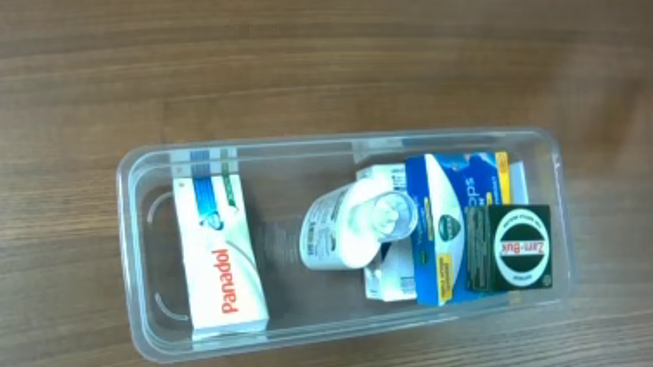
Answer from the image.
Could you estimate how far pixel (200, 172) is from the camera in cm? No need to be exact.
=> 41
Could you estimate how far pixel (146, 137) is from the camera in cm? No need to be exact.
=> 44
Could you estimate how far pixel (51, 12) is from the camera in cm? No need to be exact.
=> 43
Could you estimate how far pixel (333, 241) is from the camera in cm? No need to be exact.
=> 37
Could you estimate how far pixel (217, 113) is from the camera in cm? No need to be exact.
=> 46
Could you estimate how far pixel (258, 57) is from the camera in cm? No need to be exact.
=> 48
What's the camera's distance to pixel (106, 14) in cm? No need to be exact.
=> 44
